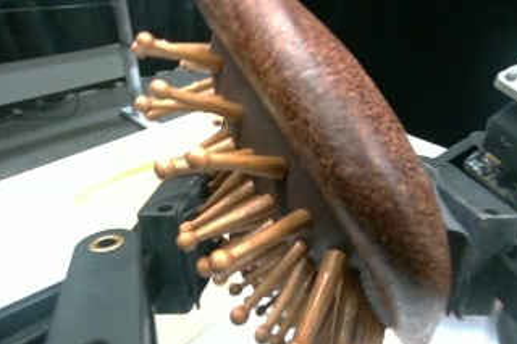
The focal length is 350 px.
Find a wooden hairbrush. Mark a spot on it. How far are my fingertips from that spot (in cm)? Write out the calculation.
Where the fingertips would meet: at (318, 200), depth ~ 11.2 cm
Wooden hairbrush: at (317, 239), depth ~ 8.8 cm
Forward = object depth - fingertip depth = 8.8 - 11.2 = -2.4 cm
Right of the fingertips ~ -0.2 cm
Down from the fingertips ~ 0.9 cm
Distance = sqrt(forward**2 + right**2 + down**2) = sqrt((-2.4)**2 + (-0.2)**2 + 0.9**2) = 2.6 cm
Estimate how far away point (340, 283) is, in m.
0.09
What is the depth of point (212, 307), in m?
0.27
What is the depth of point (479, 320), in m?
0.29
